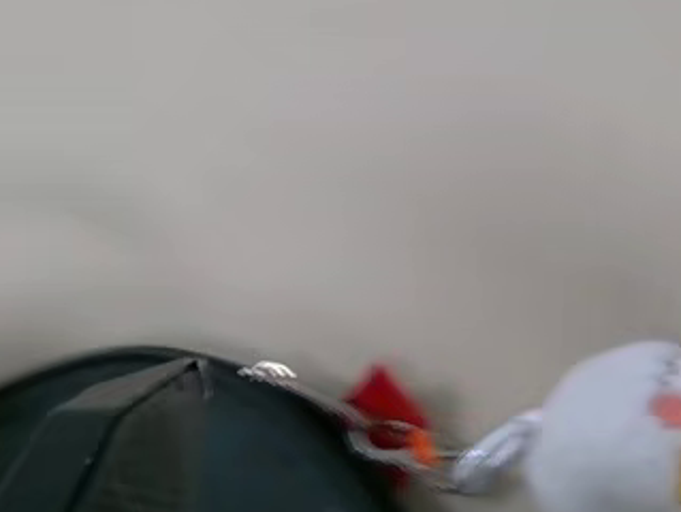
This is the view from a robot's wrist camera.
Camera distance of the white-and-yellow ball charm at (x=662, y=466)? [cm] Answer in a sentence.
I'd say 15.8 cm.
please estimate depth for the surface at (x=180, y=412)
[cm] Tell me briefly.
Looks like 9.5 cm.
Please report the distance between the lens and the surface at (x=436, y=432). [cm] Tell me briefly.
21.0 cm, roughly.
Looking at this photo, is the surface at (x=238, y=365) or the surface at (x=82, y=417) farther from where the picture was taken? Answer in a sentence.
I think the surface at (x=238, y=365).
